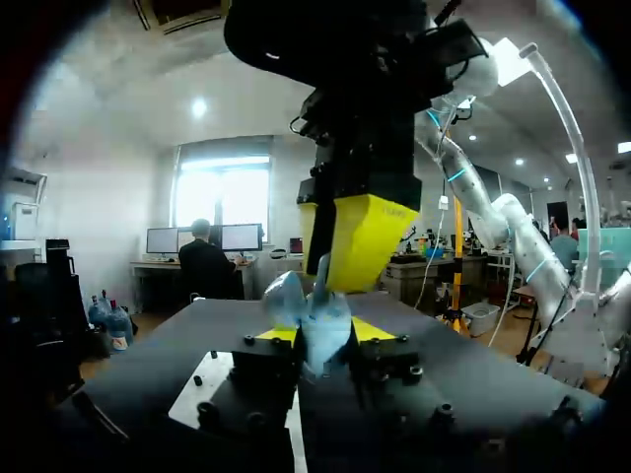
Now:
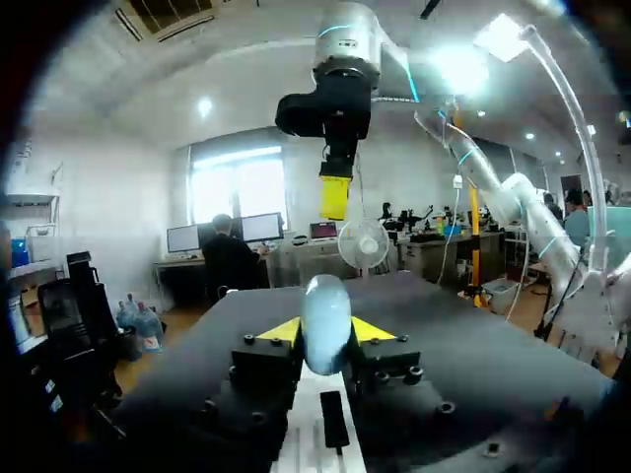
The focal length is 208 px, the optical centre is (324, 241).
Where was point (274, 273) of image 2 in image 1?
[249, 285]
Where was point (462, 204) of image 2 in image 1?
[446, 227]
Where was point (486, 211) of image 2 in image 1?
[470, 235]
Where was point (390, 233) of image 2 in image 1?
hidden
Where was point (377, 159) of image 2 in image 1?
hidden
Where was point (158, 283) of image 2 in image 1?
[132, 283]
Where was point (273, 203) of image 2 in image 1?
[255, 214]
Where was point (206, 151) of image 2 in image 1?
[195, 153]
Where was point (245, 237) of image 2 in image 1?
[224, 246]
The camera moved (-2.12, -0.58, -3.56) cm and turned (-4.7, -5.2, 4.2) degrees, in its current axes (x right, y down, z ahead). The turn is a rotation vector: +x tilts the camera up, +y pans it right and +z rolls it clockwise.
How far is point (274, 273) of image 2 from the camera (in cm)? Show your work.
Same point in image 1: (249, 285)
Lens distortion: small
Corrected for the turn = (249, 285) rotated by (4.7, 5.2, -4.2) degrees = (273, 271)
Shift in y = 271 − 273 = -2 px, too small to triangulate
Estimated depth ≈ 275.4 cm
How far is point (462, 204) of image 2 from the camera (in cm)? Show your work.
Same point in image 1: (446, 227)
Lens distortion: too large to triangulate
Estimated depth ≈ 276.9 cm
